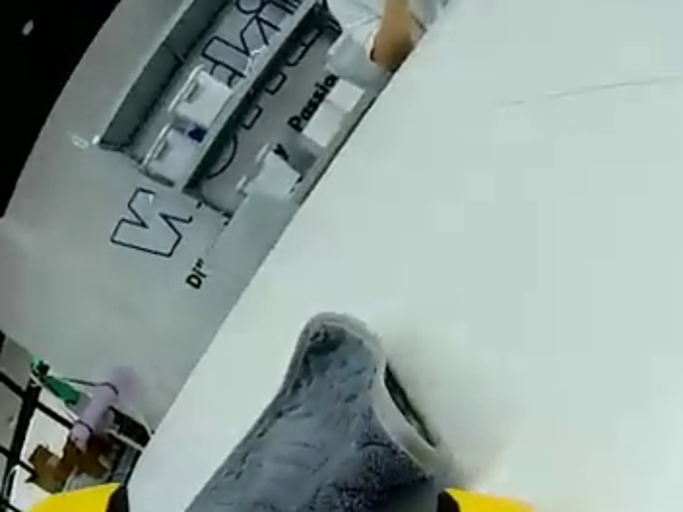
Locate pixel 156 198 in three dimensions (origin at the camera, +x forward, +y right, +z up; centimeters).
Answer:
(243.8, -118.1, 39.1)

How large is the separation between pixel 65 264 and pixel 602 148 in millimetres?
2984

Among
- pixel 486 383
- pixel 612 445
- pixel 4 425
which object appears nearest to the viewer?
pixel 612 445

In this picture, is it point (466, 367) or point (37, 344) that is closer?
point (466, 367)

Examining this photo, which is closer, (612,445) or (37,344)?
(612,445)

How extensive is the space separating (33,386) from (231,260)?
9.902 ft

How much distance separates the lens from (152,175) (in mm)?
1975

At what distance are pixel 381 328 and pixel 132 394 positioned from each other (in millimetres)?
2856

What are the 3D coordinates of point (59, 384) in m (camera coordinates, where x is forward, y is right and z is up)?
(2.157, -1.868, -0.838)

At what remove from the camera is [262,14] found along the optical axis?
2.322 m

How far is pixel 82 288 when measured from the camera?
2.398m

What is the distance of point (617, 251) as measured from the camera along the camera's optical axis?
12.8cm

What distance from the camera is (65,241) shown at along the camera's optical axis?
2351mm

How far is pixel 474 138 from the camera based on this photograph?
1.007ft

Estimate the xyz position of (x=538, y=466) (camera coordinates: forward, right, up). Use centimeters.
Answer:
(10.7, 6.5, -6.4)

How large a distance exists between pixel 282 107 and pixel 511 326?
2.526 meters

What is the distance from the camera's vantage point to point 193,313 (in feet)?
8.411

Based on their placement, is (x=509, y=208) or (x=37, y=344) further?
(x=37, y=344)

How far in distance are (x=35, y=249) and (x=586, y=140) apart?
3.105 m

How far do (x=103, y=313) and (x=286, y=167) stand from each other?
5.245ft

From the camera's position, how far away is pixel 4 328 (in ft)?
7.443

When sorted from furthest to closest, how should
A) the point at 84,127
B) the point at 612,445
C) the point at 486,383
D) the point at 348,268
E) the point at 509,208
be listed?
1. the point at 84,127
2. the point at 348,268
3. the point at 509,208
4. the point at 486,383
5. the point at 612,445

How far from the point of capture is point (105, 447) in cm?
228.3
